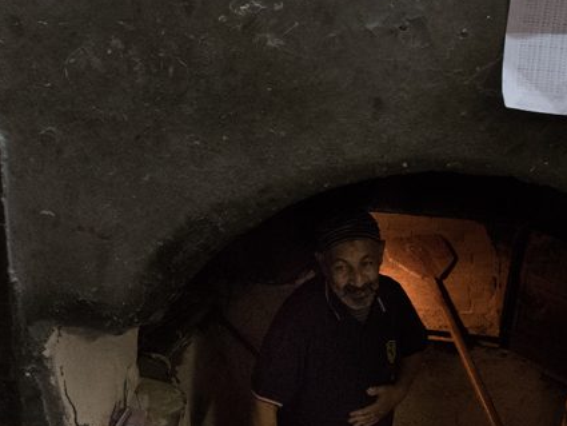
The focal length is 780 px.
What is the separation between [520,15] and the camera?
7.05 feet

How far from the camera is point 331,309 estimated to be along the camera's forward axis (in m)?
3.19

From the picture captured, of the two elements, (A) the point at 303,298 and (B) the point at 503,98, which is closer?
(B) the point at 503,98

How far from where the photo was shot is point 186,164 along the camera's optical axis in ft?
7.74

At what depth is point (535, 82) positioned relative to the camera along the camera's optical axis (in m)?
2.18

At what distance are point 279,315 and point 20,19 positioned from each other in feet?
5.00

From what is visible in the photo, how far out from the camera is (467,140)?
2272 millimetres

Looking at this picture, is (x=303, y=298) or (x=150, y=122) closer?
(x=150, y=122)

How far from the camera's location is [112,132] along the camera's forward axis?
7.71 ft

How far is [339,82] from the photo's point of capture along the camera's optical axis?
225 cm

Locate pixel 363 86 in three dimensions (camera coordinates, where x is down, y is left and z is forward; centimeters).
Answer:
(-34, -21, 225)

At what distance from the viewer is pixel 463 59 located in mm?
2203

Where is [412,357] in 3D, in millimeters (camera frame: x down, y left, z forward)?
(626, -549, 3447)

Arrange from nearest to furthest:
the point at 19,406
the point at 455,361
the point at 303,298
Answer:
1. the point at 19,406
2. the point at 303,298
3. the point at 455,361

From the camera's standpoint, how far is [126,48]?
7.46 ft

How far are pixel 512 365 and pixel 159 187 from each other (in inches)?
130

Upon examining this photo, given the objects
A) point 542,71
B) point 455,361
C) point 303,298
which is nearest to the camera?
point 542,71

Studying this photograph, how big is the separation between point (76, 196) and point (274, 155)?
2.08 feet

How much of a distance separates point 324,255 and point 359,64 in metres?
1.09

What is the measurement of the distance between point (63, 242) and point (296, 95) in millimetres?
876

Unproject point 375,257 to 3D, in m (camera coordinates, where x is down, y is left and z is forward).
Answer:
(0.18, -0.35, 3.14)

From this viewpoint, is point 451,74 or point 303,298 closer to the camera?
point 451,74

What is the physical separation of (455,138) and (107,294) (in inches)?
46.1
